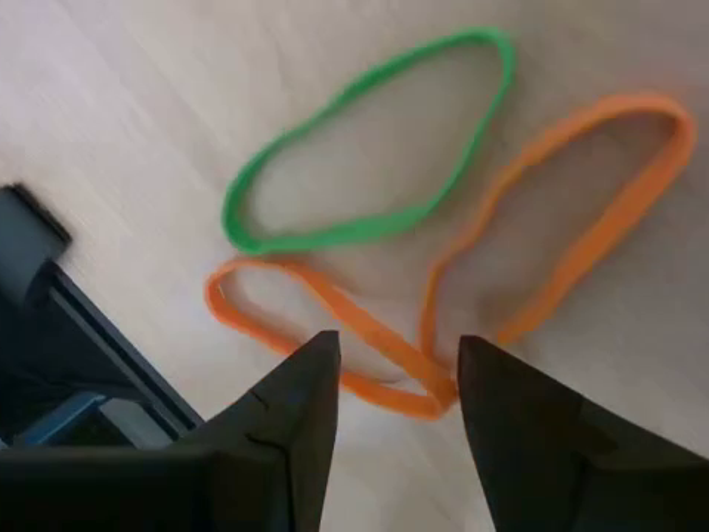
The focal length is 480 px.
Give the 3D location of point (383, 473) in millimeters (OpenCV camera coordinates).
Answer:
(9, 64, 147)

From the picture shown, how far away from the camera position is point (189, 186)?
0.406ft

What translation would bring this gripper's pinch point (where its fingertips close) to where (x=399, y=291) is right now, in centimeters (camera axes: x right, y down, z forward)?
(-0.1, -1.3, 0.3)

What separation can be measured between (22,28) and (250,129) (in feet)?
0.23

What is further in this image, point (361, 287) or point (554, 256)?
point (361, 287)

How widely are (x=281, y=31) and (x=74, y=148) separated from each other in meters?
0.08

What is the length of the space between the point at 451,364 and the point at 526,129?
0.06 m

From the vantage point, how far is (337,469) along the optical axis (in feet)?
0.51

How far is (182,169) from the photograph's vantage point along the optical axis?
122mm

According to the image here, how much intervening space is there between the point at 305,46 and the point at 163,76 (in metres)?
0.04

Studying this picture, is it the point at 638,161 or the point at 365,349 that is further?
the point at 365,349

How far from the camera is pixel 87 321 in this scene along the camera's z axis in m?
0.17

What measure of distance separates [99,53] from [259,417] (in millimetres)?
100

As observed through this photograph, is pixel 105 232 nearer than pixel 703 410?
No

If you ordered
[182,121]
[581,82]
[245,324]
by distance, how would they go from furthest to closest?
[245,324] > [182,121] > [581,82]

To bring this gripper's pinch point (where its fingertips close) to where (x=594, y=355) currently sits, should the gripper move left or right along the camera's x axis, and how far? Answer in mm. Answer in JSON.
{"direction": "right", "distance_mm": 39}

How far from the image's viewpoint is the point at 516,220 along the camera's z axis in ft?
0.31

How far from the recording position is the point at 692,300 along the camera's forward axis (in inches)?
3.43

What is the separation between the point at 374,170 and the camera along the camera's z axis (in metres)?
0.10

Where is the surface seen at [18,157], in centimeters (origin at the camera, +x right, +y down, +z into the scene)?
(-10.3, -3.3, 14.6)

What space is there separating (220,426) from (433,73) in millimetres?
69

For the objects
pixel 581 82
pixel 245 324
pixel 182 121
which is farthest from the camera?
pixel 245 324

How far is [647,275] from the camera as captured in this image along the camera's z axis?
0.289ft

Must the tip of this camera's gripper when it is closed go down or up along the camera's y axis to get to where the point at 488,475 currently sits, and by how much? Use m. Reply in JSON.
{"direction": "down", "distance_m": 0.020}

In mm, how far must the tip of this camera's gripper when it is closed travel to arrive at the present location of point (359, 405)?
36

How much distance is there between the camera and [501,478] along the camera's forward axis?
0.274ft

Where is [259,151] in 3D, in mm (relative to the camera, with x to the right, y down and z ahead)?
(-22, -26, 110)
